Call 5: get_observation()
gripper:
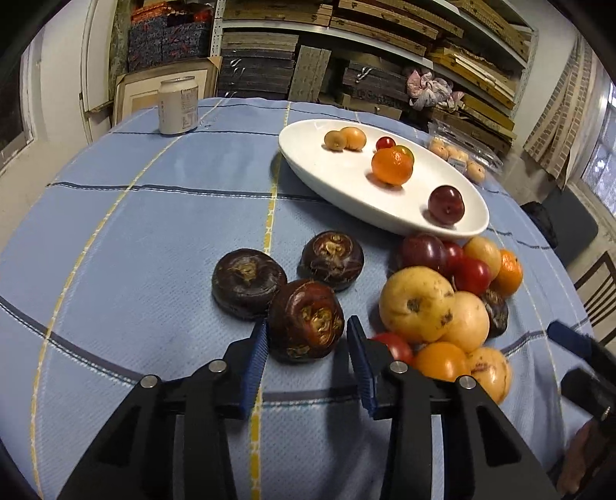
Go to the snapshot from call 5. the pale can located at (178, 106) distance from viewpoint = 247mm
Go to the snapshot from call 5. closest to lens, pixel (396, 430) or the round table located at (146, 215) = Pixel (396, 430)
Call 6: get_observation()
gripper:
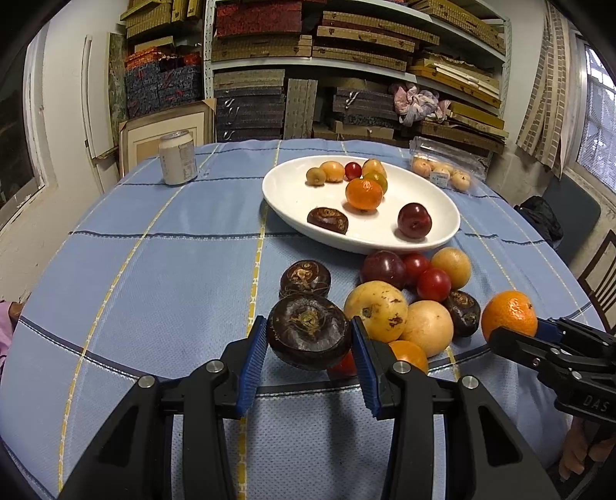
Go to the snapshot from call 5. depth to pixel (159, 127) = 273mm
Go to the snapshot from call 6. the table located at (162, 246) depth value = 235mm
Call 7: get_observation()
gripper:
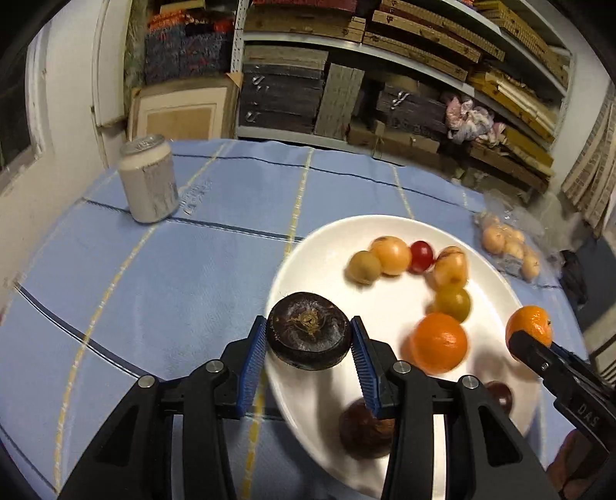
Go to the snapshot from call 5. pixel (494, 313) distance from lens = 139mm
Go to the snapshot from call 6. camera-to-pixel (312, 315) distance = 115mm
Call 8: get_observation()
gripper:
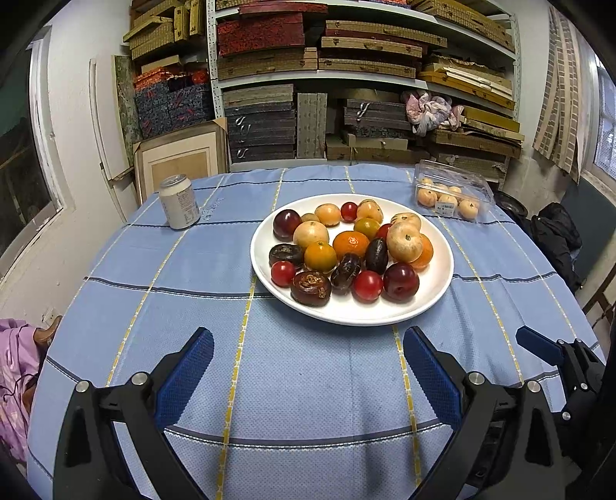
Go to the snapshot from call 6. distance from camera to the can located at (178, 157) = 323mm
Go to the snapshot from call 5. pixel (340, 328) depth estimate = 115mm
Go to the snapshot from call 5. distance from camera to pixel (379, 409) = 63mm
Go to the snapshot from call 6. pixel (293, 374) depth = 148mm
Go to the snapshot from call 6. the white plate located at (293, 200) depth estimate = 297mm
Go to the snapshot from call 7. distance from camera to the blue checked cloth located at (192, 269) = 196mm
